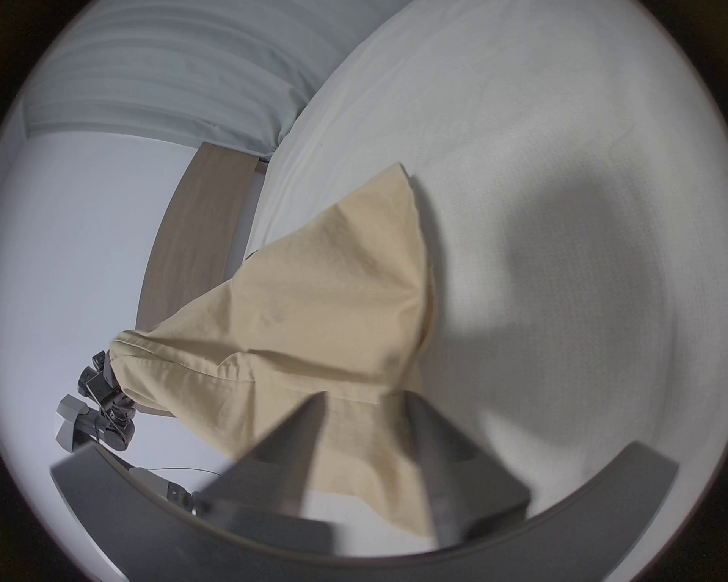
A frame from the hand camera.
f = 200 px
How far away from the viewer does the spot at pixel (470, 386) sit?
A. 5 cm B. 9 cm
B.
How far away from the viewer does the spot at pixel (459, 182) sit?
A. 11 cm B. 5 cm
A.
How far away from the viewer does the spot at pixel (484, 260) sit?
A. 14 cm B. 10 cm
B.
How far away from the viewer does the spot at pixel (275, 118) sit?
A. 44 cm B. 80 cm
B.
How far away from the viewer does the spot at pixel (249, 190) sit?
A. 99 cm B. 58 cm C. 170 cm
A.
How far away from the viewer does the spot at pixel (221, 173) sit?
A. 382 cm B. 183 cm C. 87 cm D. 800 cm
C.
